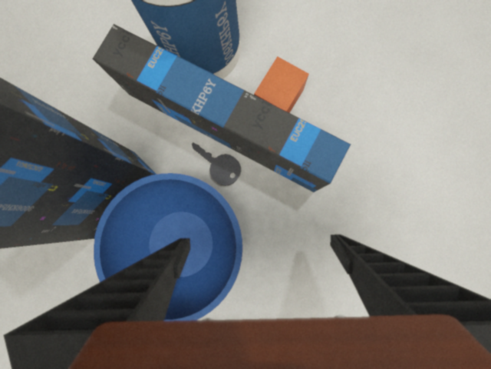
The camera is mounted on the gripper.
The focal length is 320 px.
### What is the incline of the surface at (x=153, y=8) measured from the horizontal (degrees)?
90

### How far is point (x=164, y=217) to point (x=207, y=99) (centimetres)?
10

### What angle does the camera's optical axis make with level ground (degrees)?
83

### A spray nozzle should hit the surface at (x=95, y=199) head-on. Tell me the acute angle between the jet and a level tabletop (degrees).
0

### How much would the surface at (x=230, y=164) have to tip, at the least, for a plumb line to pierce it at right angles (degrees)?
0

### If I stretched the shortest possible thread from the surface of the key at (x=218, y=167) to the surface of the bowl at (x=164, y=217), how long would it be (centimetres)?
2

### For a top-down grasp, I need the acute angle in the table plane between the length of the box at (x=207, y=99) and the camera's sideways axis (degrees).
29

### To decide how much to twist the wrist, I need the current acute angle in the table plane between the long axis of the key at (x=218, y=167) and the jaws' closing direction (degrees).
32

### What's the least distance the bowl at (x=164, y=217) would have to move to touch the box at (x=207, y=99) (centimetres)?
3

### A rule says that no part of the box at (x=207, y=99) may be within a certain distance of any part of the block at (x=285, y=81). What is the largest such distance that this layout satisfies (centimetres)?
1

